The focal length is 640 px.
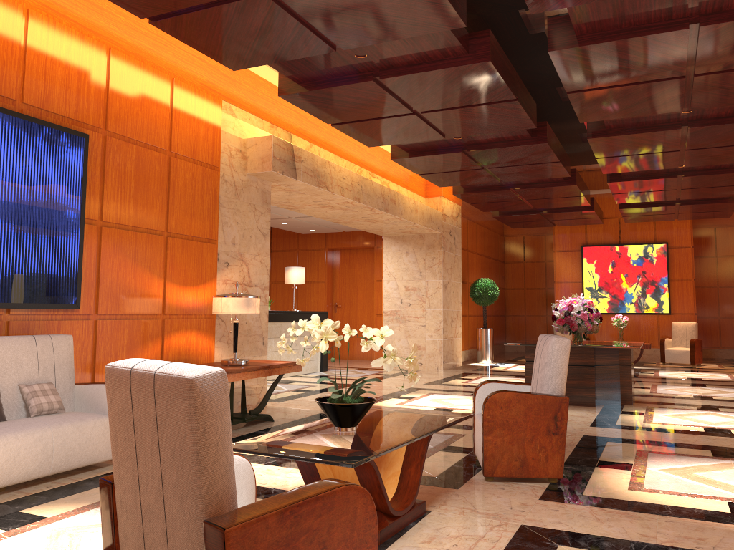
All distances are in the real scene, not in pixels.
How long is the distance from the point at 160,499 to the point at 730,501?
351cm

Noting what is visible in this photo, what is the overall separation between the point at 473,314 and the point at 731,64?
35.7ft

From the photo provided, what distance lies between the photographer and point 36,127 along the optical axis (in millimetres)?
4859

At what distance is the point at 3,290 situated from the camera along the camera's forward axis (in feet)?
15.0

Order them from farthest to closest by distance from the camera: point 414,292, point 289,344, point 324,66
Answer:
point 414,292
point 289,344
point 324,66

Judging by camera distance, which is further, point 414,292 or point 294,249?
point 294,249

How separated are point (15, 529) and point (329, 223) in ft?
32.8

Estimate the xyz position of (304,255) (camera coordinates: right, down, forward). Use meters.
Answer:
(-1.55, 0.14, 15.70)

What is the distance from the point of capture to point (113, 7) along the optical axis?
5.69m

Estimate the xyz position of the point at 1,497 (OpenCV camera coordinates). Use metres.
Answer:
(-2.19, 1.49, 3.80)

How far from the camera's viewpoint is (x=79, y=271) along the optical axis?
5.15m

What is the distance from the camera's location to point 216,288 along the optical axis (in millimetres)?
6887

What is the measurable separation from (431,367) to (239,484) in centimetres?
1059

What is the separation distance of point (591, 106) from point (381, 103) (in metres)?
2.19

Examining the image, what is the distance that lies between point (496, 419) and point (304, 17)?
10.4 feet

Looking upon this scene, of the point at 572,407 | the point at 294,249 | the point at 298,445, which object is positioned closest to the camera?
the point at 298,445

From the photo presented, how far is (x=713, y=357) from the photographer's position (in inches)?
656

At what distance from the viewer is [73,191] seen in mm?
5142

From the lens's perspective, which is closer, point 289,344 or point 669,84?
point 669,84

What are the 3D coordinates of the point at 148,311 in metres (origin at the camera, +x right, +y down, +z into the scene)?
(-2.03, 0.57, 5.91)

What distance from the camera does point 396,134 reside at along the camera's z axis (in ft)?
25.3

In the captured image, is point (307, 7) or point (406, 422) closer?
point (406, 422)

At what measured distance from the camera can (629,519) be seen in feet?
11.4
